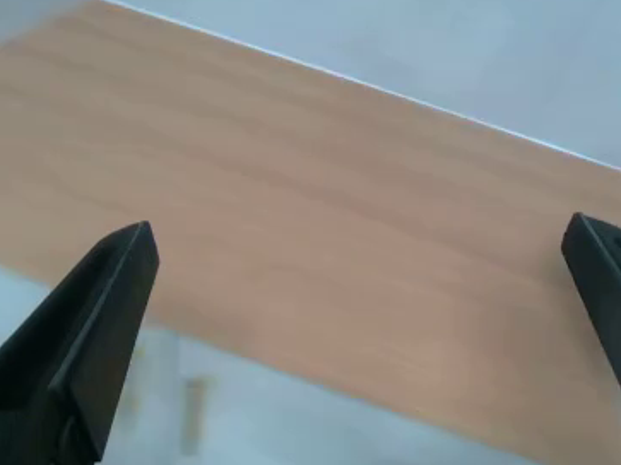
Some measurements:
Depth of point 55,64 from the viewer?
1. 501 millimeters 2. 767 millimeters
2.
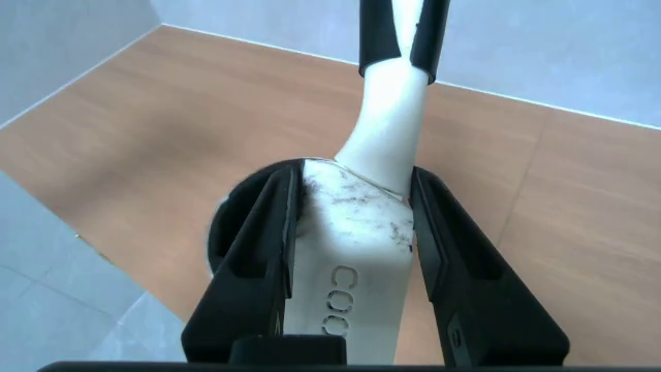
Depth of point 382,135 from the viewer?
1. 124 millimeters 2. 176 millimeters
1.
